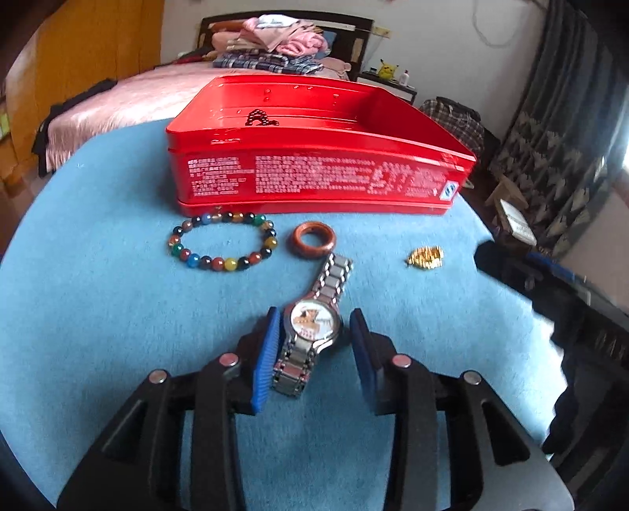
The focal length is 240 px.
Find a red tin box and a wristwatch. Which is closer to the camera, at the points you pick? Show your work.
Red tin box: at (348, 146), depth: about 14.0 cm
Wristwatch: at (313, 323), depth: about 11.3 cm
Depths: 11.3 < 14.0
Closer: wristwatch
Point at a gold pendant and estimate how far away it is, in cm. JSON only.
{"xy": [427, 258], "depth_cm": 16.4}
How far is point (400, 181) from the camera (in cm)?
17.0
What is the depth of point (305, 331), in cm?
10.9
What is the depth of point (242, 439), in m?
0.081
